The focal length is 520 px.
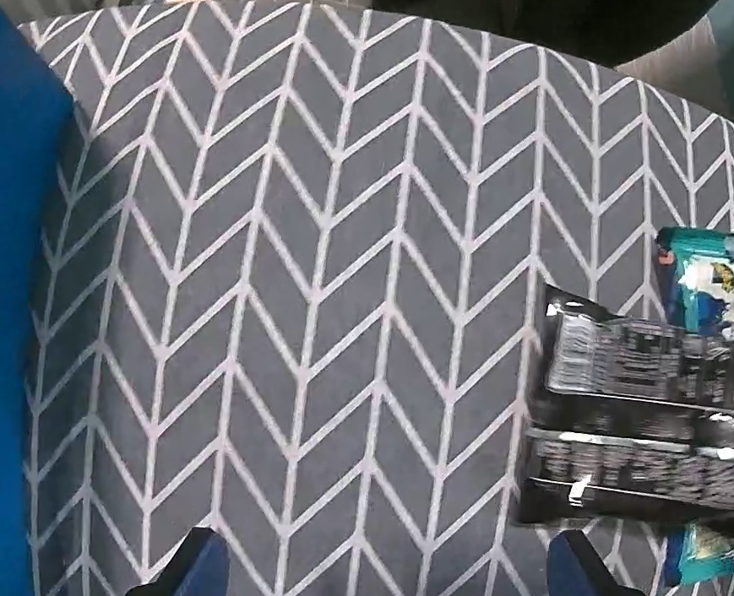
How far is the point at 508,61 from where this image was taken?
224 mm

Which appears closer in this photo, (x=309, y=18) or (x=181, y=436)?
(x=181, y=436)

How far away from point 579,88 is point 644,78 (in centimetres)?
76.0

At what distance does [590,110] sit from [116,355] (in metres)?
0.237

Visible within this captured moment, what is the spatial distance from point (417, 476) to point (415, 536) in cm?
2.4

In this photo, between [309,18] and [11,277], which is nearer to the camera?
[11,277]

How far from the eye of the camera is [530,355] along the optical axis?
201 millimetres

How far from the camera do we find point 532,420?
0.197 m

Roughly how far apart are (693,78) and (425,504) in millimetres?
807

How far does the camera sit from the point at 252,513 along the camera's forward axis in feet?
0.604

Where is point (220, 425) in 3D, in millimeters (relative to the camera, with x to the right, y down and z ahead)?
(-57, 47, 189)

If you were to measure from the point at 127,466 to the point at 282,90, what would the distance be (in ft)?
0.557

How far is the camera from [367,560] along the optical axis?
0.602ft

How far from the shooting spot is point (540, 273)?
20.8 cm

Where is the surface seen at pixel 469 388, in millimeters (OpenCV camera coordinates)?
(40, 35, 198)

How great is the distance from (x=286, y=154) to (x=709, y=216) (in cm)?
20.4

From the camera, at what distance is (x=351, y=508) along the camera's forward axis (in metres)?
0.187

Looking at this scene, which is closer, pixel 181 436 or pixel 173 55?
pixel 181 436

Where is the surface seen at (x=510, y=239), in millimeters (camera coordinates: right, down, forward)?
(59, -26, 209)

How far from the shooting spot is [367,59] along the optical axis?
0.219 m

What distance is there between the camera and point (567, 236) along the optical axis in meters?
0.211
